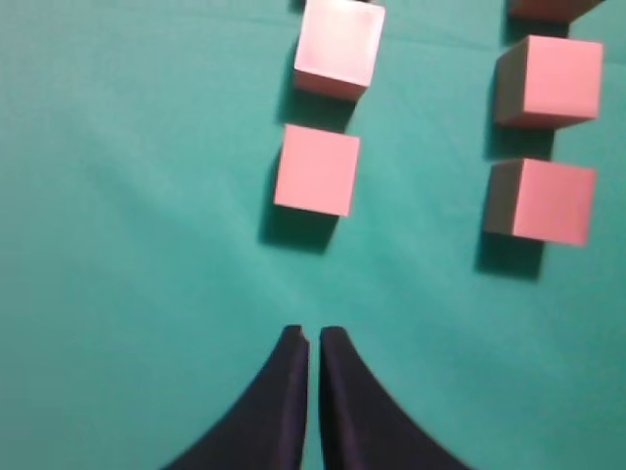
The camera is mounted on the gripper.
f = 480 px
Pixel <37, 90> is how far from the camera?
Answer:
8.1 in
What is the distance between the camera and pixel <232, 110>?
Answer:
8.3 in
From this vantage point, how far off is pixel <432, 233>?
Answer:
8.5 in
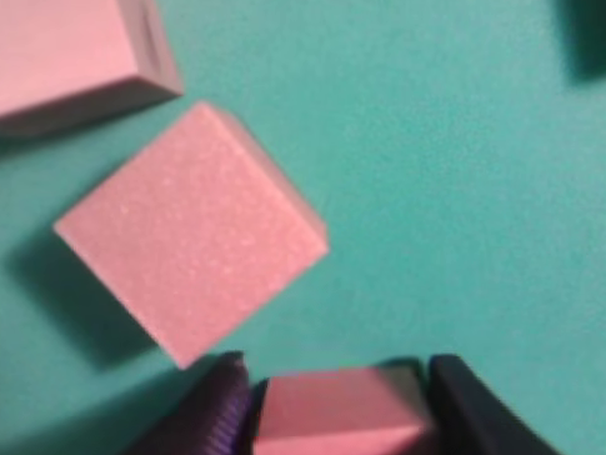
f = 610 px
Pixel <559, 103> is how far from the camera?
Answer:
4.7 in
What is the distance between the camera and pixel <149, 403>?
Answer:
5.1 in
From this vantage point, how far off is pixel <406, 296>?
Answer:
5.0 in
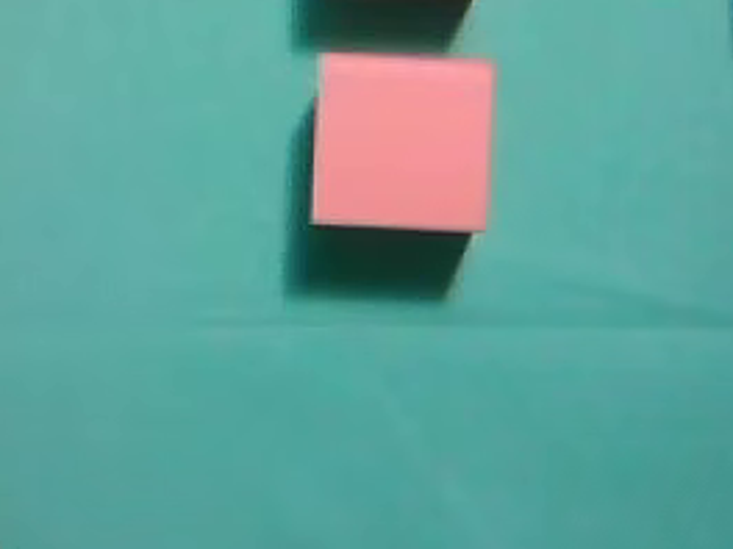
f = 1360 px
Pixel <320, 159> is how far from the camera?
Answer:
9.1 in
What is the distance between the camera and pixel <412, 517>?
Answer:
10.3 in
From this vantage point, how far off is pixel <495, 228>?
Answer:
10.3 in
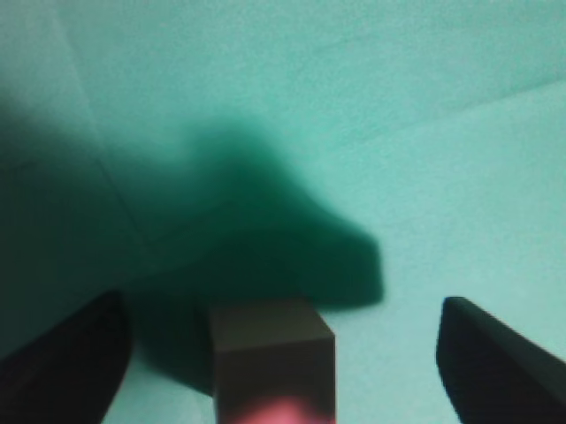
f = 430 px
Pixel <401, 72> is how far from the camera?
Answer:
5.3 in
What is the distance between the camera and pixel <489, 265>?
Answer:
5.9 in
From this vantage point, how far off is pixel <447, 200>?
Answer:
5.7 in
